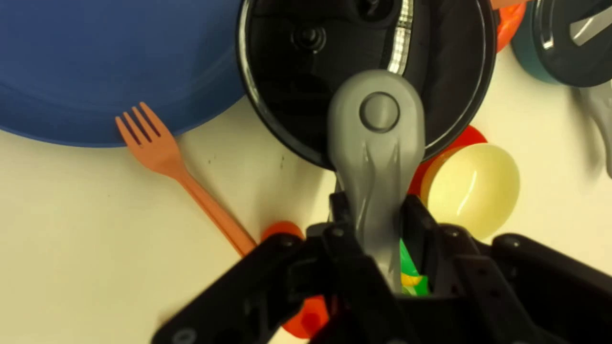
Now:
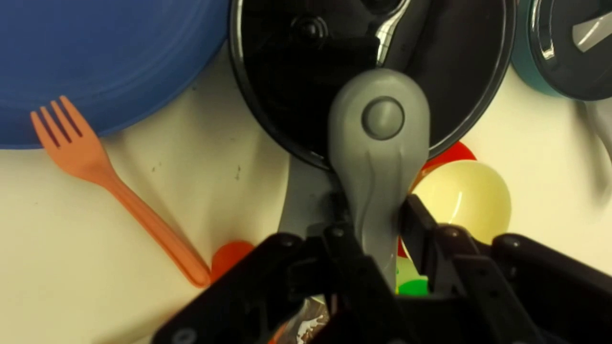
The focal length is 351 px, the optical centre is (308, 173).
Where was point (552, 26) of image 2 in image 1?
[552, 22]
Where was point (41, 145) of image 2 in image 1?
[125, 144]
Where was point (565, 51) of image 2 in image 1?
[563, 44]
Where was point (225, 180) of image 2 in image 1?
[271, 168]
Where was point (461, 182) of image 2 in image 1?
[475, 163]
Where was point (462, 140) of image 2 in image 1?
[472, 125]
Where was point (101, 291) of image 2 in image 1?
[166, 269]
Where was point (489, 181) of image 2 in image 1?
[499, 161]
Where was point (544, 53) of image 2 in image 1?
[544, 44]
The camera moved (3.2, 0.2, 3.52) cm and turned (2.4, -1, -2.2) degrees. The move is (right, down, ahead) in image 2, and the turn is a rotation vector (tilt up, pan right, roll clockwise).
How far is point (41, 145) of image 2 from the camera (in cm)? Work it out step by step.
Match in image 1: (125, 144)
Lens distortion: small
Corrected for the turn = (125, 144) rotated by (-2.4, 1, 2.2) degrees = (134, 152)
Disparity in x = 134 - 41 = 93 px
Pixels from centre = 134 - 308 = -174 px
Depth = (focal length · move right - pixels from centre · move ahead) / disparity = (351 · 3.2 - (-174) · 3.52) / 93 = (1123.2 - (-612.48)) / 93 = 1735.68 / 93 = 18.7 cm
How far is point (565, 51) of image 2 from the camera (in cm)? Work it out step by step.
Match in image 1: (563, 44)
Lens distortion: small
Corrected for the turn = (563, 44) rotated by (-2.4, 1, 2.2) degrees = (573, 69)
Disparity in y = 69 - 51 = 18 px
Pixels from centre = 69 - 173 = -104 px
Depth = (focal length · move down - pixels from centre · move ahead) / disparity = (351 · 0.2 - (-104) · 3.52) / 18 = (70.2 - (-366.08)) / 18 = 436.28 / 18 = 24.2 cm
